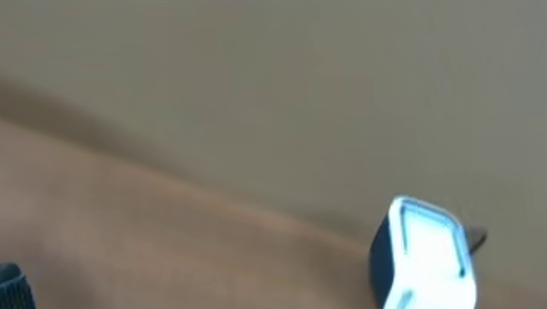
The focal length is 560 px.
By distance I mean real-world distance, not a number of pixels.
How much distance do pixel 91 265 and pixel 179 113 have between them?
21.5 centimetres

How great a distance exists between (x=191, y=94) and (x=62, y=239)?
0.213 metres

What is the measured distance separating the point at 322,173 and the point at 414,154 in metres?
0.112

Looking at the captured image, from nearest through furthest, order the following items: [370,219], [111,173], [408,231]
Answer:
[408,231] < [111,173] < [370,219]

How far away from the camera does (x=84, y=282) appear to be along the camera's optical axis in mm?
447

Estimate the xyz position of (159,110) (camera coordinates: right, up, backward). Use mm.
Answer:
(-127, 51, -627)

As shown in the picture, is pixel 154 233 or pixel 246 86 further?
pixel 246 86

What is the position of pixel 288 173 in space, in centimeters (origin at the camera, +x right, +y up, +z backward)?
(1.9, -2.1, -66.1)

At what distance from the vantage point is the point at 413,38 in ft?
1.966

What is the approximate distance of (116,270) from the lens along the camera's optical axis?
18.71 inches

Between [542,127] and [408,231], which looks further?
[542,127]

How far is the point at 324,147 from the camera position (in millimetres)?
649

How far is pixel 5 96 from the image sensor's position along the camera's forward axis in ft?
2.027

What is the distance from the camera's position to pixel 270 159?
65.3 centimetres

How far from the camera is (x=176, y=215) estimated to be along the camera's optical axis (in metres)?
0.589

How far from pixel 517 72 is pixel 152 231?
1.428ft

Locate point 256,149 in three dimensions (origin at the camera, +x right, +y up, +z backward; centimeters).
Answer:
(-1.9, 0.7, -64.8)

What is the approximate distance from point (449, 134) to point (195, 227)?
0.310 metres

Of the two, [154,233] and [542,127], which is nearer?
[154,233]

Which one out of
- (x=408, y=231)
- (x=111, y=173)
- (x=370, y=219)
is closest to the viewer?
(x=408, y=231)

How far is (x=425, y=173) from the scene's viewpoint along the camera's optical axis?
26.15 inches

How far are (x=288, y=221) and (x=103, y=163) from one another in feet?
0.729

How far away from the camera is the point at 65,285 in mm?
437
